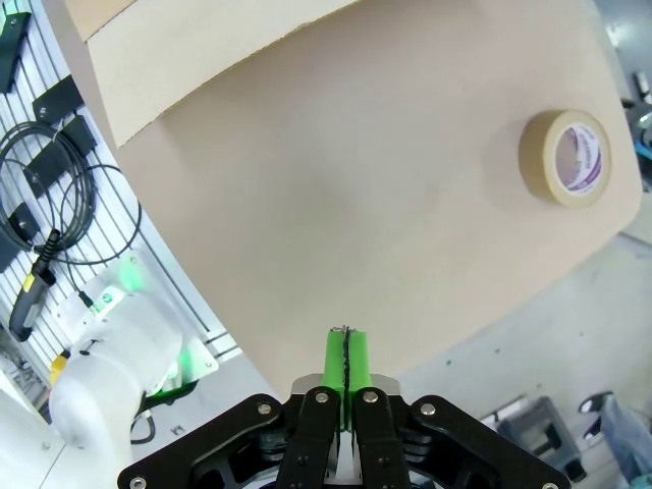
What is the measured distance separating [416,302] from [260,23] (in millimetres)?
329

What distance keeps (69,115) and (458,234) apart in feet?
1.903

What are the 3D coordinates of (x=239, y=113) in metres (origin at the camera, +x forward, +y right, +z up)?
(0.344, -0.087, 0.138)

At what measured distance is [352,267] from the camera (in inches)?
15.70

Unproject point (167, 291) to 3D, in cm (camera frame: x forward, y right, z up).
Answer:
(54.1, -24.9, -6.1)

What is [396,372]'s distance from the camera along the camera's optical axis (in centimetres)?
44.2

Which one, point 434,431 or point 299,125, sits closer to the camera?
point 434,431

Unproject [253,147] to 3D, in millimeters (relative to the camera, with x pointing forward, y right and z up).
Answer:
(355, -74, 105)

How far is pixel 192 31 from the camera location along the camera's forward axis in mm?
204

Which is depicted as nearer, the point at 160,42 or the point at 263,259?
the point at 160,42

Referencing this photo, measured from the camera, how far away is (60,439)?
0.869 ft

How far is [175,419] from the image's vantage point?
1.347 m

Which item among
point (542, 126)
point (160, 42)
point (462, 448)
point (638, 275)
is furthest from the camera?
point (638, 275)

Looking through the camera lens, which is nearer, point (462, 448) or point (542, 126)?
point (462, 448)

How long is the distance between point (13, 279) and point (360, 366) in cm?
71.3

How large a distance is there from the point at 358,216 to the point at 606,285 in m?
1.639

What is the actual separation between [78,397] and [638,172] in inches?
30.64

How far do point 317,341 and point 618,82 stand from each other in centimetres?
179.3

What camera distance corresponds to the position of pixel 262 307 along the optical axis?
40.4 cm

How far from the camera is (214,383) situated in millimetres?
1307

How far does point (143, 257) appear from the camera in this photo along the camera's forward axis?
52.3 cm

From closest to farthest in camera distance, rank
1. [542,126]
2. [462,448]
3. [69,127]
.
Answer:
[462,448]
[542,126]
[69,127]

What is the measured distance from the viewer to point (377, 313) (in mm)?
416
